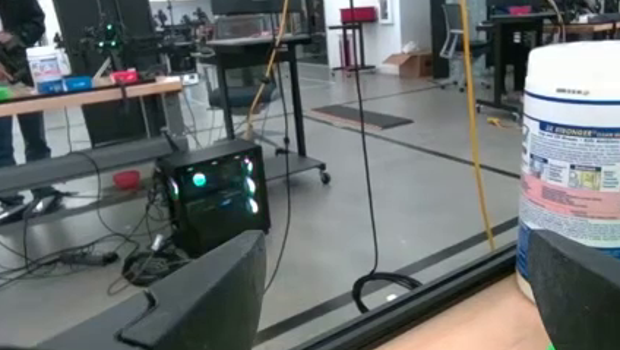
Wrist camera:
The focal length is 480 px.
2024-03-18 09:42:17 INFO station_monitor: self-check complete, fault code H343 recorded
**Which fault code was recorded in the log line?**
The recorded fault code was H343.

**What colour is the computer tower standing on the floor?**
The computer tower is black.

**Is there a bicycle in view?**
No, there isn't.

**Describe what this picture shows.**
It shows a workshop or lab seen past two dark gripper fingers, with workbenches, hanging cables, a lit-up computer on the floor and a labelled canister on the right.

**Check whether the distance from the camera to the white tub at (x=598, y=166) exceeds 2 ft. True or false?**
false

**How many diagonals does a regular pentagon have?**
Five diagonals

